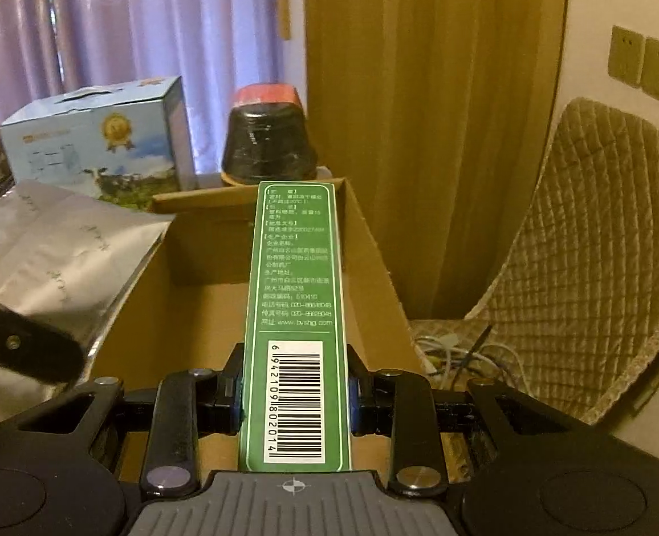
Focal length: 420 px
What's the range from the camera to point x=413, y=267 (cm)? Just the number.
96.8
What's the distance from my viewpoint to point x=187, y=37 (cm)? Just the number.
126.5
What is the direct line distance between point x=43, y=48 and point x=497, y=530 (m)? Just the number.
1.725
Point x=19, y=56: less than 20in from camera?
no
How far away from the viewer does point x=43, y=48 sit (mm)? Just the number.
1140
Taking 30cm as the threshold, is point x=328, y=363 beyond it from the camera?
no
